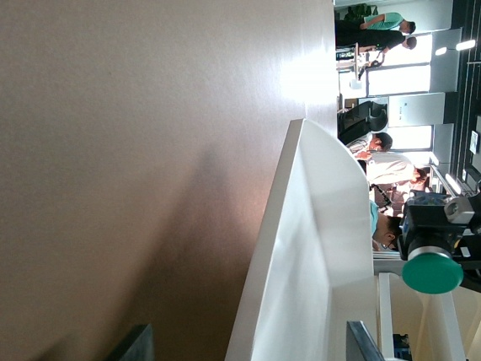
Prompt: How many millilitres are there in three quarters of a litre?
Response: Three quarters of a litre is 750 millilitres.

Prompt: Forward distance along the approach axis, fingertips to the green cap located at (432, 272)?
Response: 0.149 m

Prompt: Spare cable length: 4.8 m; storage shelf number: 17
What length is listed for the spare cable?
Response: The spare cable is listed as 4.8 m long.

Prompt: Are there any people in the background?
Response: Yes, several people.

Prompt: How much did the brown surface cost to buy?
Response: Can't tell from the photo.

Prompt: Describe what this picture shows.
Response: A sideways view of a busy indoor room, with a large plain brown surface, a white open container-like object, and a dark device with a round teal-green end.

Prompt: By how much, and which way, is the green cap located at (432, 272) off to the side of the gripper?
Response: 0.165 m right

